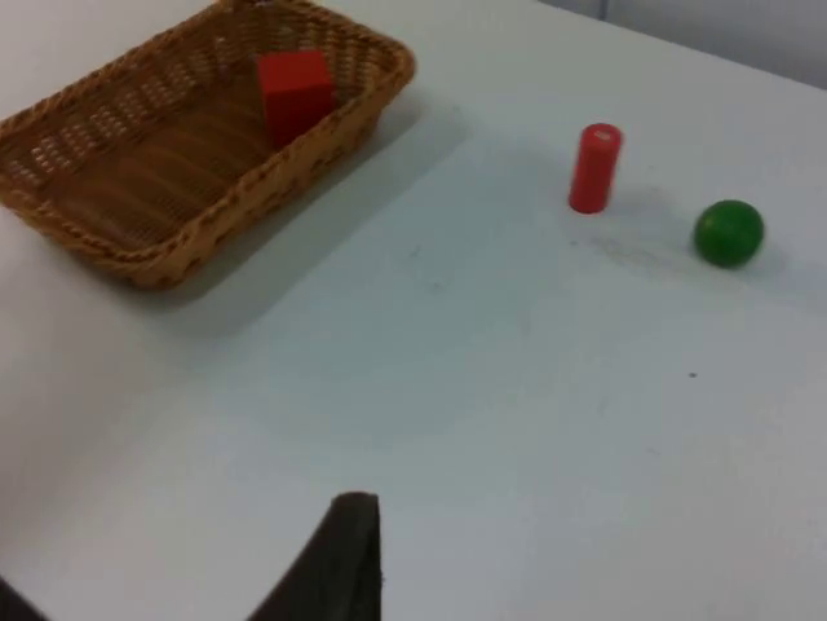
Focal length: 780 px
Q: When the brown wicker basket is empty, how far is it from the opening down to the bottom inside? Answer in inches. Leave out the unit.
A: 2.0
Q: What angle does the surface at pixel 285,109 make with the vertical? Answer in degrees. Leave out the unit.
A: 3
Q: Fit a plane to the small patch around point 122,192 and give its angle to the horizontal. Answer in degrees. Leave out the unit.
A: 0
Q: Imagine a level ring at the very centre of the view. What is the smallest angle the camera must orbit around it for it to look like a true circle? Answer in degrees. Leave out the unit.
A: 42
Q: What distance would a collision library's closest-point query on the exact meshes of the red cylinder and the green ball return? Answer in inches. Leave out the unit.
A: 2.5
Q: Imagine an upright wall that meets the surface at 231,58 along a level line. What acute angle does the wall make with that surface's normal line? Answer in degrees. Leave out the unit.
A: 74
